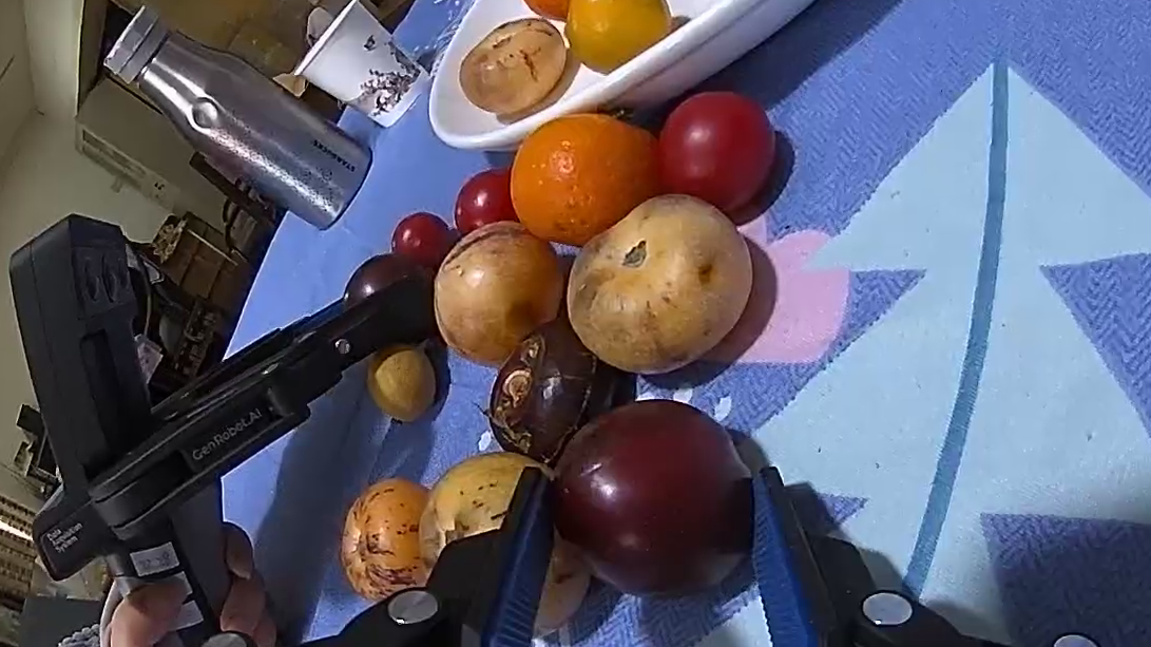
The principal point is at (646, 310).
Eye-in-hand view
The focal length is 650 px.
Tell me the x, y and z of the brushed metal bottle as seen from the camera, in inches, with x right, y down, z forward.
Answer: (-11.1, -5.5, 13.7)
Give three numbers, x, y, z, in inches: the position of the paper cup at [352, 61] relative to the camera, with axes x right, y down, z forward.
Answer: (-8.1, -7.0, 15.3)
